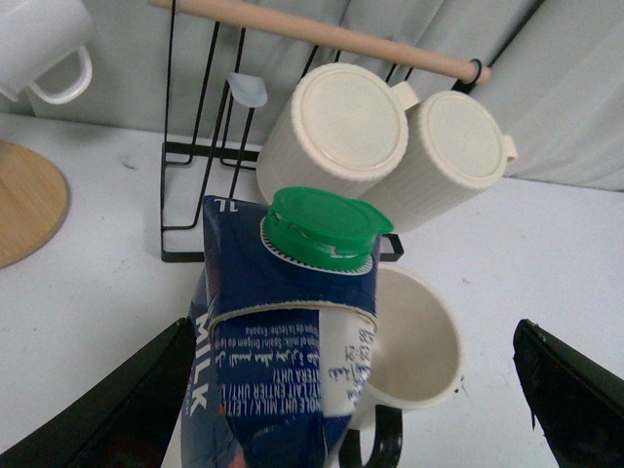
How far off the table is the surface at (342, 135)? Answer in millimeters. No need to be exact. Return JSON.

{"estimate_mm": 155}

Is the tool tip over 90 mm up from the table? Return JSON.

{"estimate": true}

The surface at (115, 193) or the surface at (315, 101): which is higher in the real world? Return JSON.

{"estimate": "surface at (315, 101)"}

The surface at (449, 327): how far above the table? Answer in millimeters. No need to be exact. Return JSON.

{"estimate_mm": 88}

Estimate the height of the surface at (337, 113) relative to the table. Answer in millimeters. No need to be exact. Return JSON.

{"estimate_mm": 160}

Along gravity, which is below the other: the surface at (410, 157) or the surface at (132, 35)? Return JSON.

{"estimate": "surface at (132, 35)"}

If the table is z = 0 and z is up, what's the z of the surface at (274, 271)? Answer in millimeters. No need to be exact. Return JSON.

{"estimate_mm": 203}

